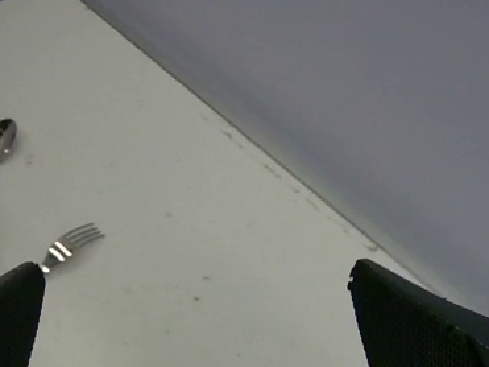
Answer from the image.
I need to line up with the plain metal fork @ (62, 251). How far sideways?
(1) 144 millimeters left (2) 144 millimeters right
1

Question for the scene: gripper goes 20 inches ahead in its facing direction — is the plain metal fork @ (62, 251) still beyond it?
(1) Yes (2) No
2

